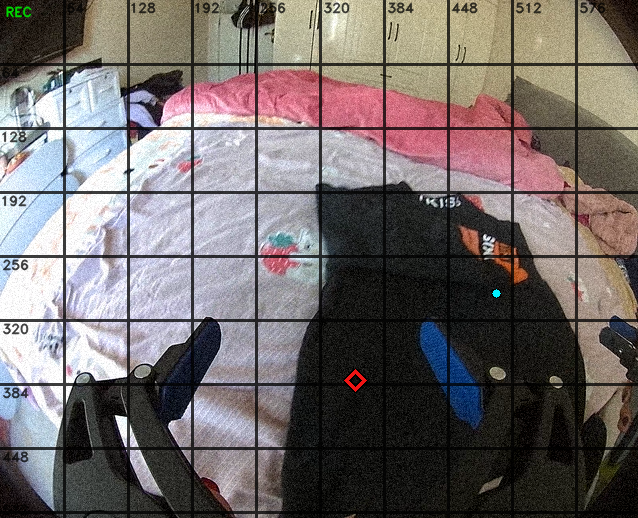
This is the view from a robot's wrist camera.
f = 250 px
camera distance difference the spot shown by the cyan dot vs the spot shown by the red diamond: 9.3 centimeters
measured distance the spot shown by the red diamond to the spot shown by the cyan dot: 23.8 centimeters
